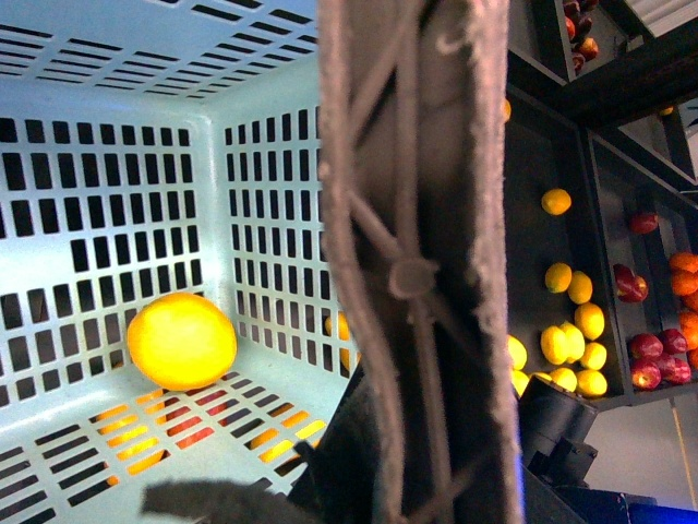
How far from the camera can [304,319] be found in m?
0.306

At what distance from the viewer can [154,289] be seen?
0.308 meters

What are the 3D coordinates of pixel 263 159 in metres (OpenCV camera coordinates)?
(-0.058, -0.073, 0.297)

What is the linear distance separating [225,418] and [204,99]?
217mm

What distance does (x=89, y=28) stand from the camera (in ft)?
0.588

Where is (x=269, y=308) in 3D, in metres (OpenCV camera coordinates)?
(-0.058, 0.030, 0.325)

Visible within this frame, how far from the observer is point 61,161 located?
26.6 cm

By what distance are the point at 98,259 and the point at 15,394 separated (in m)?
0.094

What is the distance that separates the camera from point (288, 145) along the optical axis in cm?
27.9

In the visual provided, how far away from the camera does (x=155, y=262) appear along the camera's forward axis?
1.014 ft

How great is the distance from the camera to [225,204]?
0.330m

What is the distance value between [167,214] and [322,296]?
129 mm

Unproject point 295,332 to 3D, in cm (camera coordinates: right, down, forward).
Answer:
(-3.9, 4.7, 31.5)

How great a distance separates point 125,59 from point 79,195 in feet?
0.331

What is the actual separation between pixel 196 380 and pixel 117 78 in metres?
0.192

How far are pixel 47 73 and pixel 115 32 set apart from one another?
6.8cm

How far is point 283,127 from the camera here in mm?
276

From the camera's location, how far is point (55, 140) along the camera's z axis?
0.264m
